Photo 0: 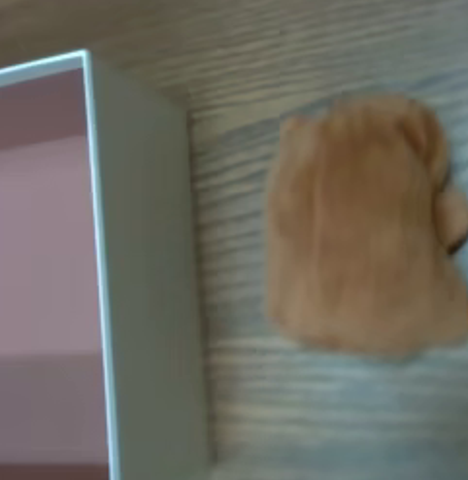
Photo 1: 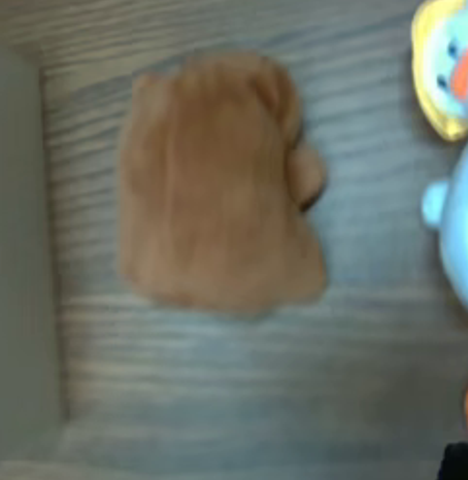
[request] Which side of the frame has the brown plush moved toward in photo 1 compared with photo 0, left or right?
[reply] left
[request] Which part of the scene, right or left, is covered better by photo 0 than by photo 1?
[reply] left
